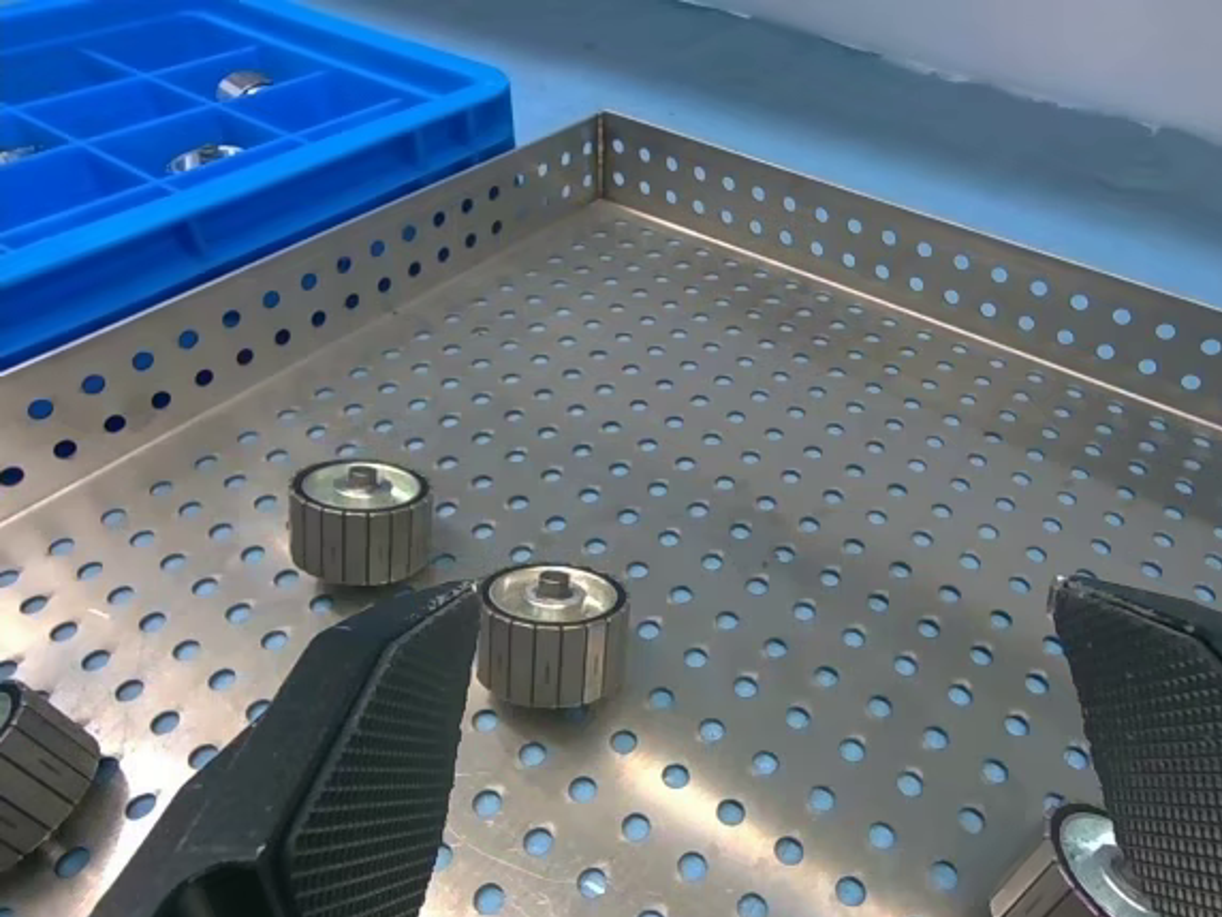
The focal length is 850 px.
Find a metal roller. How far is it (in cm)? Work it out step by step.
Location: (552, 620)
Endpoints: (553, 565), (553, 706)
Size in pixels = 706 - 565 = 141 px
Physical size ≈ 3.6 cm
Distance = focal length * physical size / size in pixels = 850 * 3.6 / 141 = 21.7 cm
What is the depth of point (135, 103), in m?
0.398
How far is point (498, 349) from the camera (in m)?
0.350
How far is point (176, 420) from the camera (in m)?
0.302
